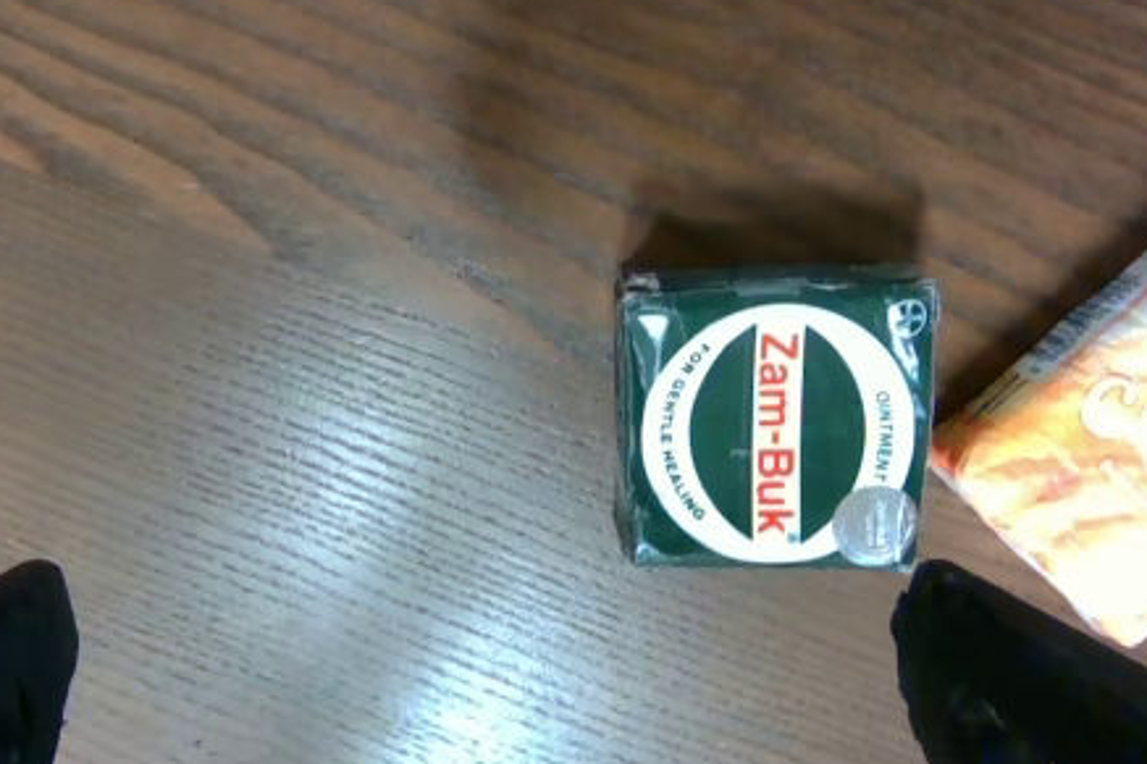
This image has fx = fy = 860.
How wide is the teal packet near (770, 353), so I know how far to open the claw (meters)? 0.063 m
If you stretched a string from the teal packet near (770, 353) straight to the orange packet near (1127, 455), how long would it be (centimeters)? 7.2 cm
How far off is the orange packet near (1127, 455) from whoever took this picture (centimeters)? 16.6 cm
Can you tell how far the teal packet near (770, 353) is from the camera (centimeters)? 17.3 cm
